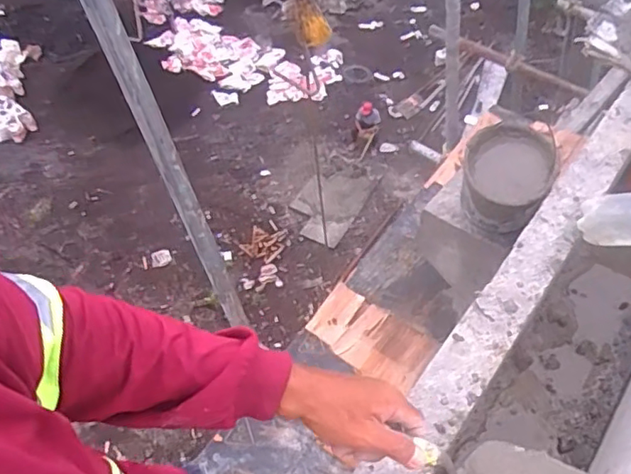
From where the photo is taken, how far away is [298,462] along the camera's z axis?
4.684 ft

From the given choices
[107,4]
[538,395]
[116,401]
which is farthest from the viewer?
[538,395]

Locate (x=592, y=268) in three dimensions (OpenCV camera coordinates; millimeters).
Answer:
(681, 81, 1355)

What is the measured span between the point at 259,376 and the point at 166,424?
85mm

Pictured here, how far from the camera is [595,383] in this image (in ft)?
3.771

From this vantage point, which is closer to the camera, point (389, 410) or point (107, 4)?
point (389, 410)

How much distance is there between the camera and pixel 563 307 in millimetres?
1264

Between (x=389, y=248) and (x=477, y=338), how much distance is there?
92.9cm

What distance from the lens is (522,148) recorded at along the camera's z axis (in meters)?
1.423

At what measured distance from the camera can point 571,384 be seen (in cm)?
115.2

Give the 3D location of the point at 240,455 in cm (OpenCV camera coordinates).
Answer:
(-19.2, 57.0, 143.8)

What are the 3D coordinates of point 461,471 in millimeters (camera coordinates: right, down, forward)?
(143, 230, 528)

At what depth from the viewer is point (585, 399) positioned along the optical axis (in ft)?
3.702

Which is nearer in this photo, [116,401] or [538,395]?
[116,401]

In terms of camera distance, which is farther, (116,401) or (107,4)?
(107,4)

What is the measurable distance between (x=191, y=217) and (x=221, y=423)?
78.6cm

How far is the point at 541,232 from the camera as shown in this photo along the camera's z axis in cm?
105.8

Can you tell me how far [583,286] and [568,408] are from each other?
324 millimetres

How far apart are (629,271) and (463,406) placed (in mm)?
763

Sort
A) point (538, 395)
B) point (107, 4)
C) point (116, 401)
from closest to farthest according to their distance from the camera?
point (116, 401) < point (107, 4) < point (538, 395)

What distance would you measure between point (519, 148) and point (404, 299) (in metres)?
0.566

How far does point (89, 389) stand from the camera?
17.01 inches

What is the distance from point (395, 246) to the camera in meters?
1.839
